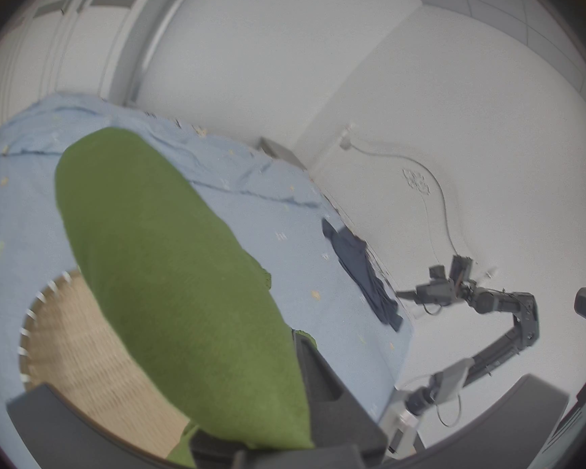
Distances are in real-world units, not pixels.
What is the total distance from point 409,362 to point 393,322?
21.3 cm

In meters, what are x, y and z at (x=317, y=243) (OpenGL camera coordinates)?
(0.111, -0.040, -0.772)

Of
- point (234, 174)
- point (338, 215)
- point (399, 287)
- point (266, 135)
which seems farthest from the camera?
point (266, 135)

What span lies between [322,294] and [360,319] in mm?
200

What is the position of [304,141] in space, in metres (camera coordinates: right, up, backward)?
(0.121, 0.978, -1.723)

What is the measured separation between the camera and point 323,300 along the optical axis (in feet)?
1.767

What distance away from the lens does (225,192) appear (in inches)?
23.62

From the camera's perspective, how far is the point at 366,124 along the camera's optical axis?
1191 mm

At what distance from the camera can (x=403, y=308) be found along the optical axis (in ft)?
2.978

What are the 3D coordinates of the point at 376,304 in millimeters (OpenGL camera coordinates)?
(380, -311, -709)

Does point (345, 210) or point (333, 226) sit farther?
point (345, 210)

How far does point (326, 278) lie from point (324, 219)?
46.0 cm

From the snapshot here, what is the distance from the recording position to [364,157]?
1195mm

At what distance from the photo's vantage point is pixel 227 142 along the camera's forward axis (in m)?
0.747

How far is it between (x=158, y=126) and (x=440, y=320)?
172.3 centimetres

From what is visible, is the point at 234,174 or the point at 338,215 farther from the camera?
the point at 338,215

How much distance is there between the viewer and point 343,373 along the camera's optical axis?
1.234ft

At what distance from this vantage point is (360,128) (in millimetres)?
1228

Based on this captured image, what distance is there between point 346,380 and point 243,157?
0.911 meters

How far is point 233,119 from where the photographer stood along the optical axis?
1.316 metres

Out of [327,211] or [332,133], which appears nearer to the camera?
[327,211]

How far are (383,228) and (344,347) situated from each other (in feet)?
2.838

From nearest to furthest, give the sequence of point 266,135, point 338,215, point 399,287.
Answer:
1. point 399,287
2. point 338,215
3. point 266,135
